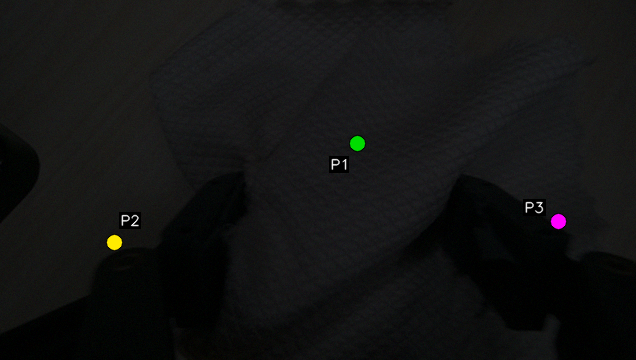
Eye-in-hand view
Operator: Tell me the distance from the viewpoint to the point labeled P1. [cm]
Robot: Around 8.2 cm.
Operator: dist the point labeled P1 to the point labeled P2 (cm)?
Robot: It's about 8.4 cm.
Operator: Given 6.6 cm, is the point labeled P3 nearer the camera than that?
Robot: no
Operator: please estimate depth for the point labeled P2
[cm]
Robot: Roughly 10.5 cm.
